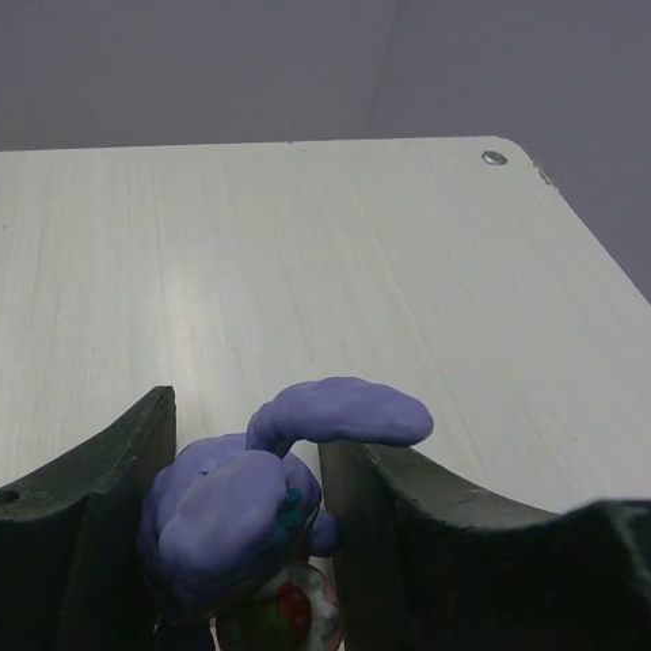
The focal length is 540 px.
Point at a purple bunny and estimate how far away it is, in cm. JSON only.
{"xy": [231, 511], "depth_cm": 8.4}
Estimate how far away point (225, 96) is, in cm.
67.8
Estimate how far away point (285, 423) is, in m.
0.100
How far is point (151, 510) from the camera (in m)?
0.100
